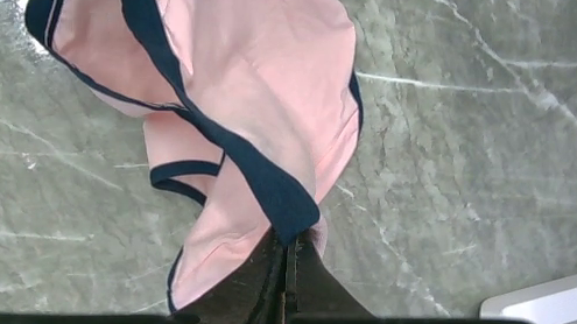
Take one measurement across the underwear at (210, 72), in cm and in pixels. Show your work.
Physical span ~ 15.0 cm
Edges: (129, 114), (342, 6)
Span in pixels = sqrt((342 - 129)**2 + (114 - 6)**2) = 239 px
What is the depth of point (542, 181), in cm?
36.0
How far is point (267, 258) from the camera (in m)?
0.11
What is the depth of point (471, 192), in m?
0.35
